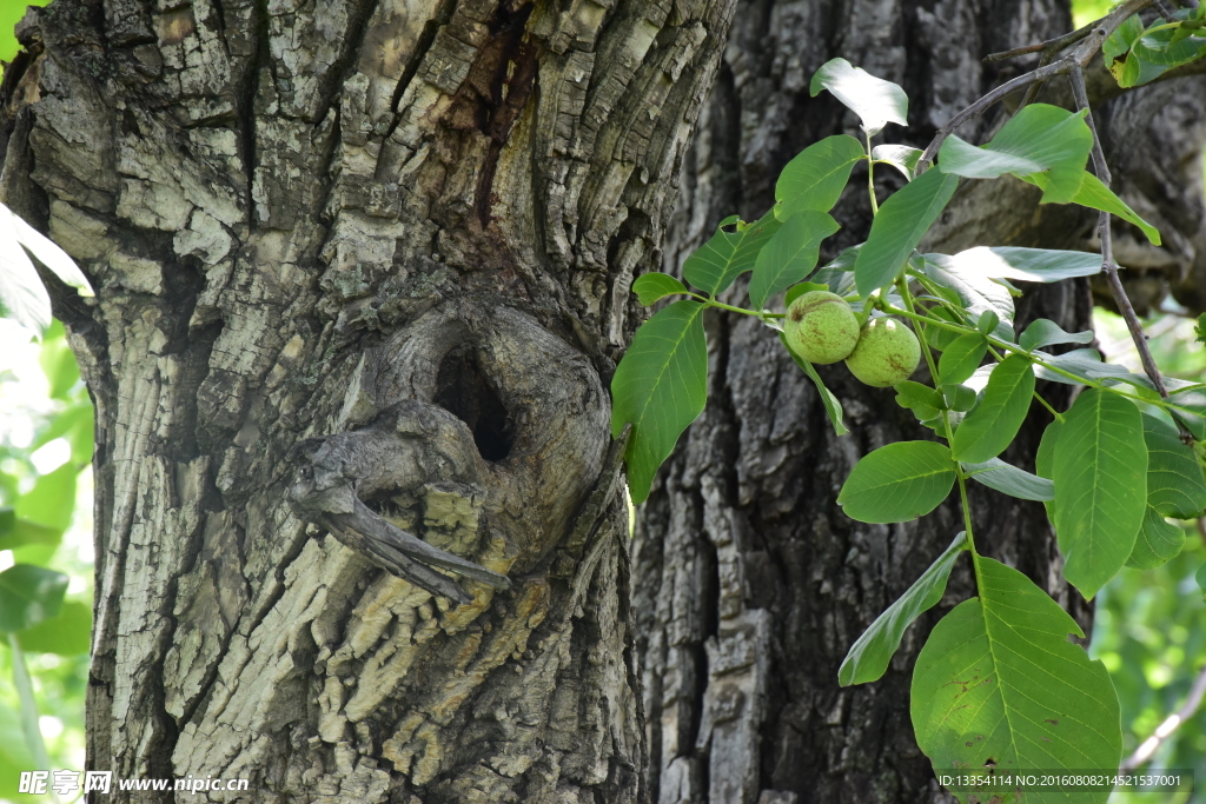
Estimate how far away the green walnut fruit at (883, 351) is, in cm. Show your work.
Edge pixels: (900, 321), (867, 385)
True span ≈ 4.2 cm
Apparent span = √((900 - 867)² + (385 - 321)²) = 72 px
Focal length ≈ 13890 px
Distance = focal length · true span / apparent span = 13890 · 4.2 / 72 = 810.2 cm
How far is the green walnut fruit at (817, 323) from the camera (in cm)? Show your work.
Edge pixels: (783, 327), (859, 327)
True span ≈ 4.5 cm
Apparent span = 859 - 783 = 76 px
Distance = focal length · true span / apparent span = 13890 · 4.5 / 76 = 822.4 cm
